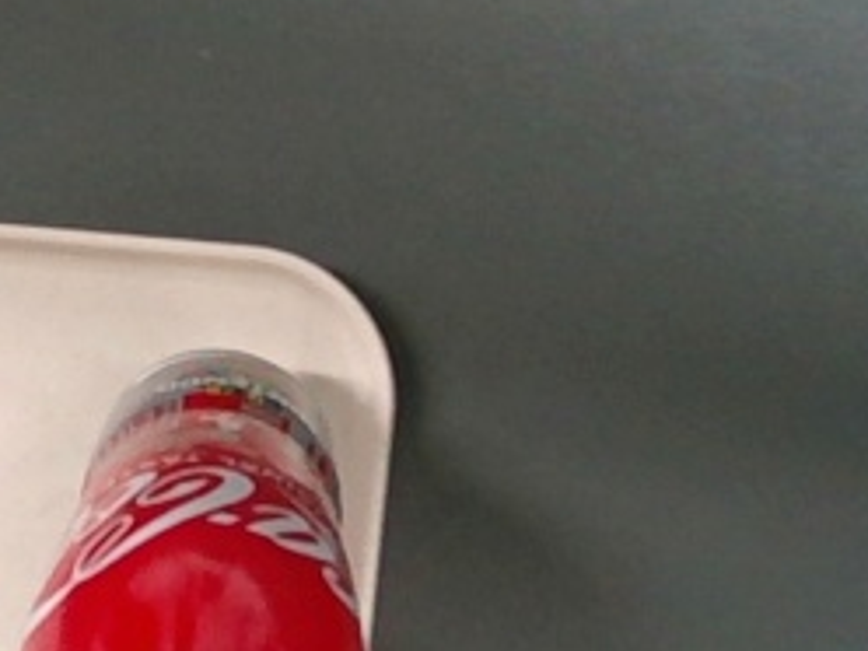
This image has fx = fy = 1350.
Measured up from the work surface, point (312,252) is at 0.0 cm.
